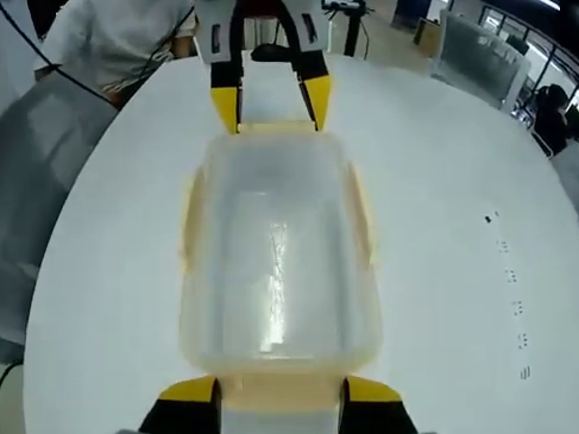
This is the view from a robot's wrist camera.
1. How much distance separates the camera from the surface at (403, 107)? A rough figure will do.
About 0.40 metres.
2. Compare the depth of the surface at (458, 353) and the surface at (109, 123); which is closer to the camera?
The surface at (458, 353).
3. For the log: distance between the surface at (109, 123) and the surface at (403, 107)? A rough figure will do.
About 0.54 metres.
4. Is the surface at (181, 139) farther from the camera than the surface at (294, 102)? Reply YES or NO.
NO.
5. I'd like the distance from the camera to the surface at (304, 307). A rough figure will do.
About 0.18 metres.
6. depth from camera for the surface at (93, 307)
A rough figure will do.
About 0.18 metres.
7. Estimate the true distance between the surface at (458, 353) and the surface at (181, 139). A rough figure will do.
About 0.41 metres.
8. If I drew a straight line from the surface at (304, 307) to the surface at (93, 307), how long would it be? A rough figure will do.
About 0.20 metres.
